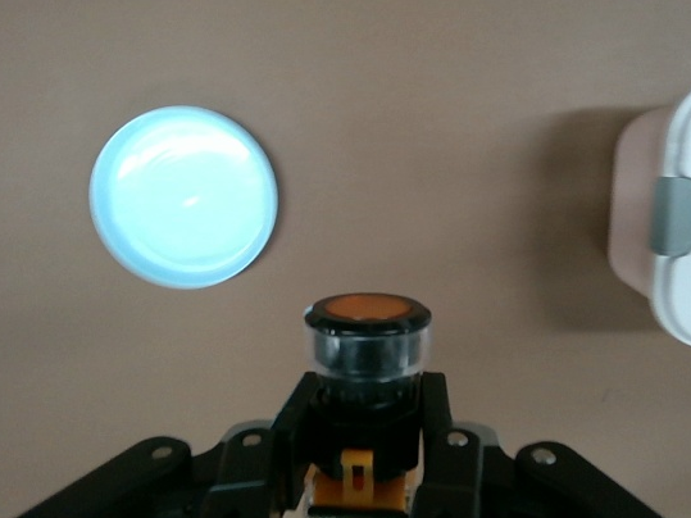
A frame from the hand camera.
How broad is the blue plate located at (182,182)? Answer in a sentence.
The breadth of the blue plate located at (182,182) is about 0.190m.

